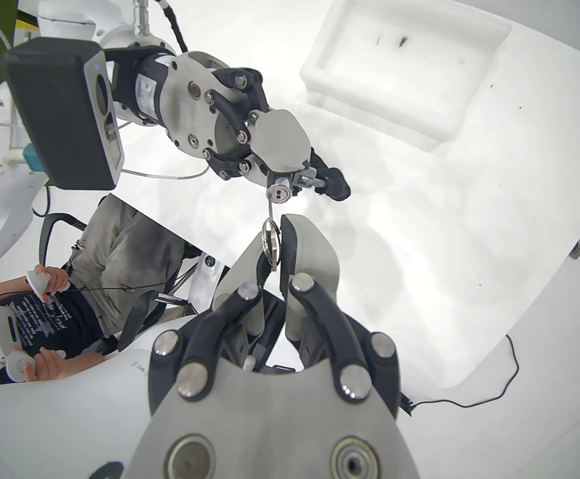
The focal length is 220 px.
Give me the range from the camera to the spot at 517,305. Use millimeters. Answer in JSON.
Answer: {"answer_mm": 333}
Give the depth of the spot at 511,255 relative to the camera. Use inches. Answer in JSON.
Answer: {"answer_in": 12.8}
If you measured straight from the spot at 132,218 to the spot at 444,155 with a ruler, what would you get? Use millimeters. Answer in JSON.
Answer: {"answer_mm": 873}
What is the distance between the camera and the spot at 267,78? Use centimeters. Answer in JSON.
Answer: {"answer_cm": 41.1}
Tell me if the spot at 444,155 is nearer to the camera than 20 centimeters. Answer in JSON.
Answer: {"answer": false}
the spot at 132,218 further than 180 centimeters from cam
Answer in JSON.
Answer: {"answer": false}
